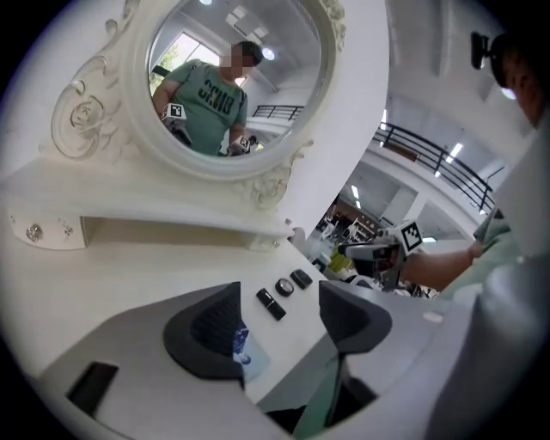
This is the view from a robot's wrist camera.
> I'd like the distance from the camera to the square compact at [302, 277].
a) 0.178 meters
b) 0.266 meters
c) 0.396 meters
c
> I'd like the distance from the camera to pixel [221, 264].
a) 0.288 meters
b) 0.616 meters
c) 0.134 meters
a
> I'd like the distance from the camera to pixel [319, 189].
a) 0.172 meters
b) 0.355 meters
c) 0.083 meters
d) 0.736 meters
d
> I'd like the distance from the camera to pixel [174, 210].
a) 0.389 meters
b) 0.203 meters
c) 0.746 meters
b
> I'd like the distance from the camera to pixel [339, 151].
a) 1.142 meters
b) 0.630 meters
c) 0.192 meters
d) 0.348 meters
b
> I'd like the distance from the camera to pixel [223, 241].
a) 0.360 meters
b) 0.176 meters
c) 0.738 meters
d) 1.510 meters
a
> Quick one: depth of pixel [166, 210]?
a) 0.357 meters
b) 0.186 meters
c) 1.315 meters
d) 0.686 meters
b
> Distance from pixel [223, 241] to the square compact at [302, 277]?
a) 0.140 meters
b) 0.270 meters
b
